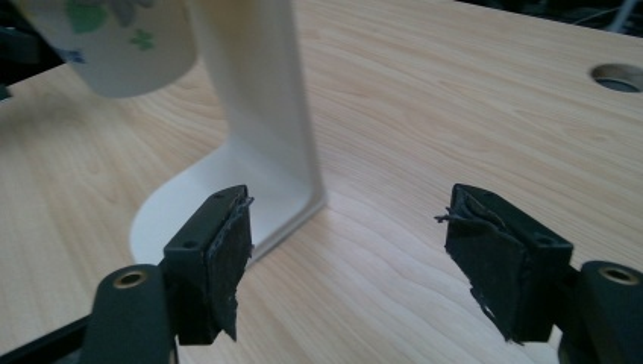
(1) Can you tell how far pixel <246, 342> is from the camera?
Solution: 17.7 cm.
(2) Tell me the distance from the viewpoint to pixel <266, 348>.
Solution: 17.4 cm.
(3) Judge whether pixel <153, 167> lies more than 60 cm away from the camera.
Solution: No.
